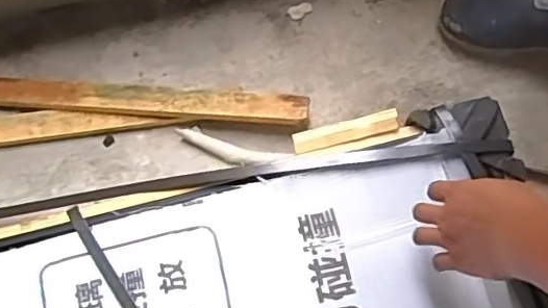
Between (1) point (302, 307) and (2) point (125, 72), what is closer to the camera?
(1) point (302, 307)

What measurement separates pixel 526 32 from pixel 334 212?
34.4cm

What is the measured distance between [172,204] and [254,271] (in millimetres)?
135

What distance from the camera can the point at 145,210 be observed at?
2.482ft

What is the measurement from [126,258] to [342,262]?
26.5 cm

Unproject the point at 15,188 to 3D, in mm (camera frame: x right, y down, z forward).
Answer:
(-363, 49, 845)

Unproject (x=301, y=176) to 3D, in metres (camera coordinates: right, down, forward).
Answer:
(0.035, 0.028, 0.735)

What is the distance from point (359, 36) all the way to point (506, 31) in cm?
20.5

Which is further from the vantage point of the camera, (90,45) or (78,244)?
(90,45)

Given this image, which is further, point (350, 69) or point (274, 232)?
point (350, 69)

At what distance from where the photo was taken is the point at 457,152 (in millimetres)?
729

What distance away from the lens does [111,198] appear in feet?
2.523

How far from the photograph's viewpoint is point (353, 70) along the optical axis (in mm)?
851

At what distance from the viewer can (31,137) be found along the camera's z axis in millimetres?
855

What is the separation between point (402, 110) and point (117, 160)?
0.409 metres

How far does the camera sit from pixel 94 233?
2.462 ft

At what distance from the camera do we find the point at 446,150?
2.400 ft

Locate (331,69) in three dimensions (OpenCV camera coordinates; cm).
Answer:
(8.5, -12.4, 85.4)

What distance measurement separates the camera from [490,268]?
529mm

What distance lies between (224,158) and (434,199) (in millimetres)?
323

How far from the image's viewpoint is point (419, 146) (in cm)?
73.2
